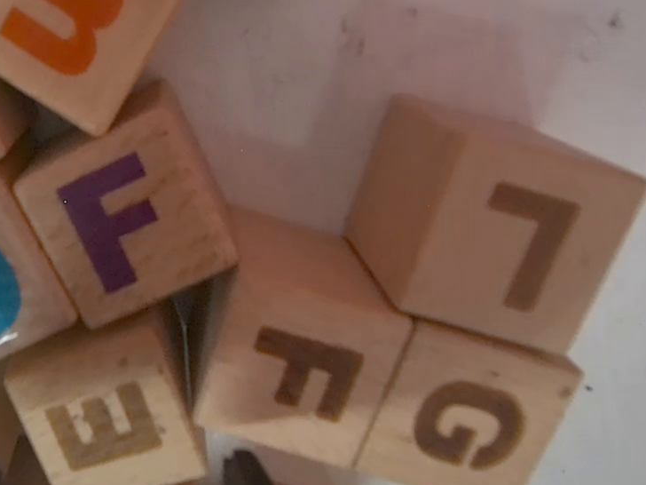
closest to lens, point x=317, y=342 or point x=495, y=91: point x=317, y=342
distant one of point x=348, y=409, point x=174, y=128: point x=348, y=409
distance camera to point x=285, y=30 (millimeters): 119
point x=35, y=75 depth (millimeters): 83
d(point x=348, y=409, point x=452, y=234) (millimeters): 34
point x=495, y=91 distance from point x=285, y=30 (millimeters): 43
true distance point x=174, y=128 to point x=317, y=342 (millimeters): 42
